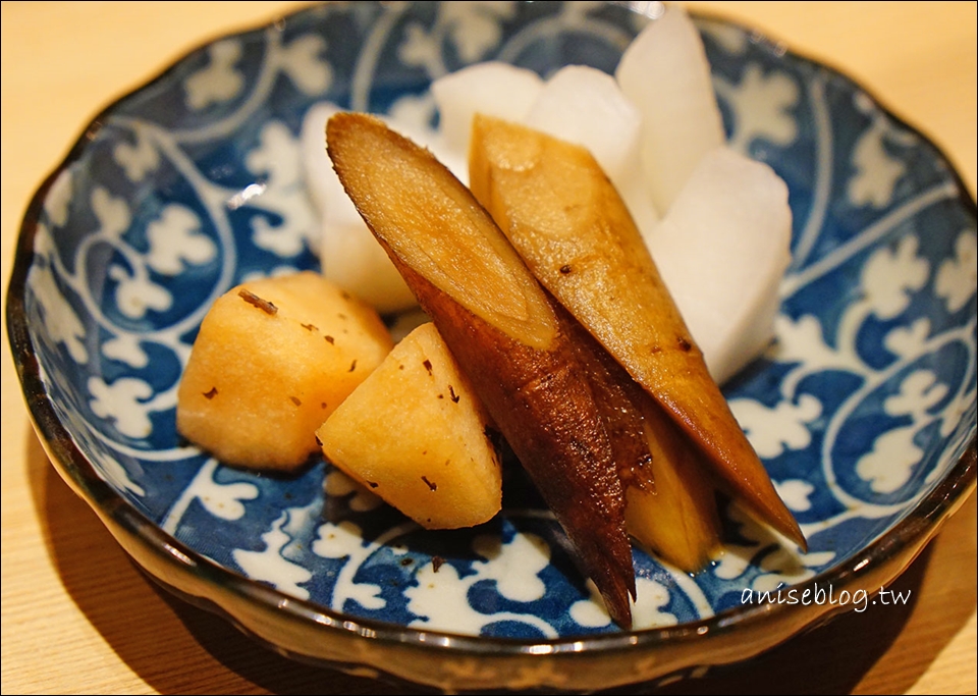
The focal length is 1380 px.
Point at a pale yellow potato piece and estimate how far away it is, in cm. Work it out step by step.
Location: (276, 369)
Edge pixels: (195, 442), (351, 296)
Span in the image = √((351 - 195)² + (442 - 296)²) = 214 px
Physical span ≈ 2.7 cm
Depth = focal length × physical span / span in the image = 1380 × 2.7 / 214 = 17.4 cm
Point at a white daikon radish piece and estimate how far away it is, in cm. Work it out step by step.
Location: (727, 256)
Edge pixels: (721, 382), (727, 148)
Span in the image = √((727 - 721)² + (382 - 148)²) = 234 px
Physical span ≈ 3.1 cm
Depth = focal length × physical span / span in the image = 1380 × 3.1 / 234 = 18.3 cm
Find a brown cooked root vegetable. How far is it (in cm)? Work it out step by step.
Location: (493, 337)
Edge pixels: (355, 113), (628, 623)
Span in the image = √((628 - 355)² + (623 - 113)²) = 578 px
Physical span ≈ 6.6 cm
Depth = focal length × physical span / span in the image = 1380 × 6.6 / 578 = 15.8 cm
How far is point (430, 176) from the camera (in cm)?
16.8
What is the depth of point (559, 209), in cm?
17.3
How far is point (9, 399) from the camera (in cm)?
19.3
